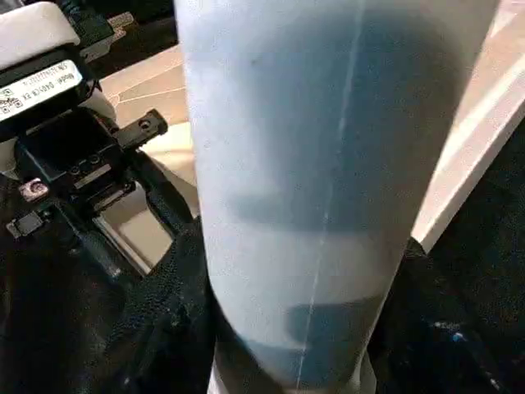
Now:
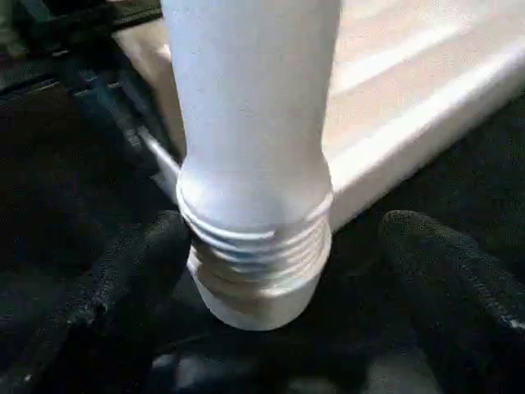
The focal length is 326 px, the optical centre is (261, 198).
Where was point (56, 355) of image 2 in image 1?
on the gripper
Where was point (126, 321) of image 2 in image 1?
on the gripper
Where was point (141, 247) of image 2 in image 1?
on the gripper
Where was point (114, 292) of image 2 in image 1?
on the gripper
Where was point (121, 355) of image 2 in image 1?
on the gripper
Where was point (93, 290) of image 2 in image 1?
on the gripper
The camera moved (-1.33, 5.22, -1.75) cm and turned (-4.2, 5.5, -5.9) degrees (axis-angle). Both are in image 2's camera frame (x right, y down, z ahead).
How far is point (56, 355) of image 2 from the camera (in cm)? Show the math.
Same point in image 1: it moves with the camera, so can't triangulate
Depth ≈ 5.1 cm
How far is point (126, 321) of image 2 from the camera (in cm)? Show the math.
Same point in image 1: it moves with the camera, so can't triangulate
Depth ≈ 6.5 cm
